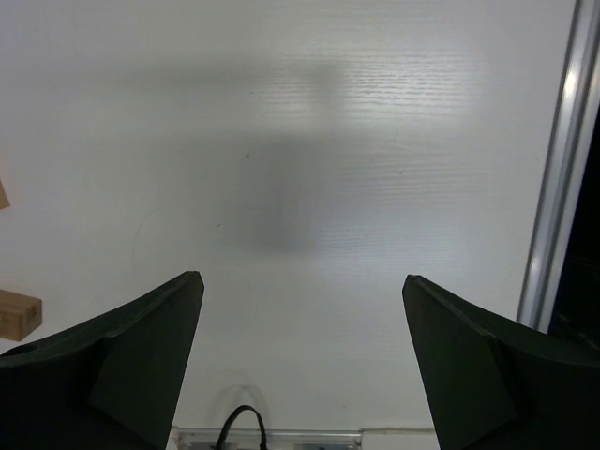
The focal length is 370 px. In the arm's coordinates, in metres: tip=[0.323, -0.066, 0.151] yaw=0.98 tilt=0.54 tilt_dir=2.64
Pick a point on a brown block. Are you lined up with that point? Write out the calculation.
Brown block: pixel (20, 309)
Where the gripper would land: (312, 193)
Error right in the picture ≈ -0.270 m
Error up in the picture ≈ -0.107 m
Picture right, in the arm's axes = (cos(yaw), sin(yaw)) = (cos(0.98), sin(0.98)) = (0.557, 0.830)
Picture up, in the arm's axes = (-sin(yaw), cos(yaw)) = (-0.830, 0.557)
Move = error right · picture right + error up · picture up = -0.270 · (0.557, 0.830) + (-0.107) · (-0.830, 0.557) = (-0.062, -0.284) m
New position = tip + move = (0.323, -0.066) + (-0.062, -0.284) = (0.261, -0.350) m
Distance to move = √((-0.062)² + (-0.284)²) = 0.291 m
Lined up (within 0.02 m)? 0.291 ≥ 0.02, so no
